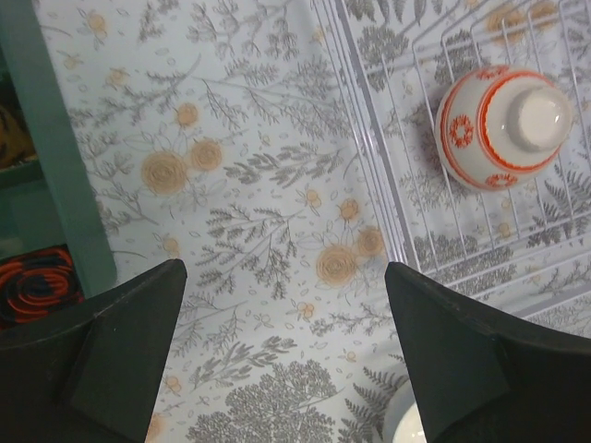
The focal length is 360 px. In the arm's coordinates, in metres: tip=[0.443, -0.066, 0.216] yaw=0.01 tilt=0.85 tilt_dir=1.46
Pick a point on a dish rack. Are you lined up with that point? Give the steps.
Dish rack: at (388, 185)
Spot straight below the gripper: (258, 236)
Gap right in the picture ≈ 0.126 m
Gap up in the picture ≈ 0.050 m
Picture right, in the arm's axes = (cos(yaw), sin(yaw)) = (cos(0.01), sin(0.01)) = (1.000, 0.010)
Picture up, in the arm's axes = (-sin(yaw), cos(yaw)) = (-0.010, 1.000)
Move = gap right * picture right + gap up * picture up = 0.126 * (1.000, 0.010) + 0.050 * (-0.010, 1.000) = (0.126, 0.051) m
Target = tip + move = (0.443, -0.066) + (0.126, 0.051) = (0.569, -0.015) m
Length of the move = sqrt(0.126^2 + 0.051^2) = 0.136 m
Lined up (within 0.02 m)? 0.136 >= 0.02, so no
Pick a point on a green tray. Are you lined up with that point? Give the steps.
Green tray: at (55, 166)
Spot straight below the gripper: (258, 236)
Gap right in the picture ≈ -0.146 m
Gap up in the picture ≈ 0.054 m
Picture right, in the arm's axes = (cos(yaw), sin(yaw)) = (cos(0.01), sin(0.01)) = (1.000, 0.010)
Picture up, in the arm's axes = (-sin(yaw), cos(yaw)) = (-0.010, 1.000)
Move = gap right * picture right + gap up * picture up = -0.146 * (1.000, 0.010) + 0.054 * (-0.010, 1.000) = (-0.147, 0.053) m
Target = tip + move = (0.443, -0.066) + (-0.147, 0.053) = (0.296, -0.013) m
Length of the move = sqrt((-0.147)^2 + 0.053^2) = 0.156 m
Lined up (within 0.02 m)? 0.156 >= 0.02, so no
